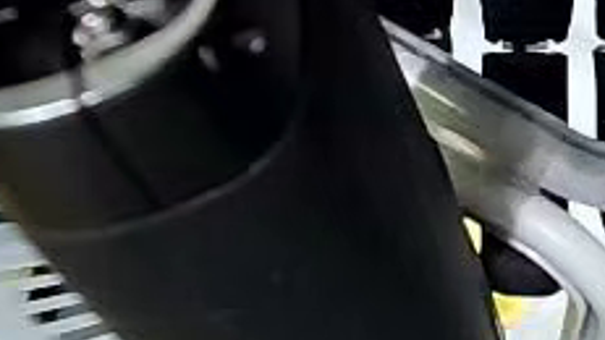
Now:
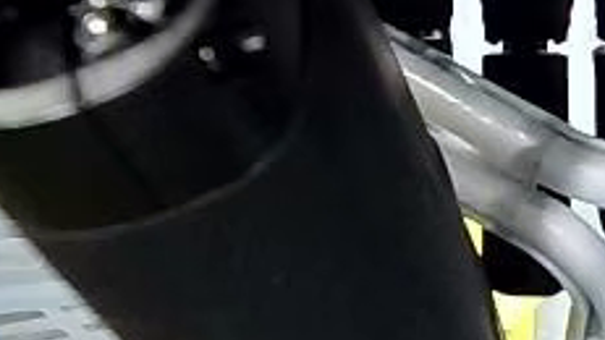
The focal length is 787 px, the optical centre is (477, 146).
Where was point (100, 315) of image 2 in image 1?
on the gripper
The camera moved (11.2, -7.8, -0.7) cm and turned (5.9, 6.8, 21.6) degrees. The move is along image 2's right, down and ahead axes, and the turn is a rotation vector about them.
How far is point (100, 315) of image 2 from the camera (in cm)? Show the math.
In image 1: it moves with the camera, so can't triangulate
Depth by eye ≈ 6.8 cm
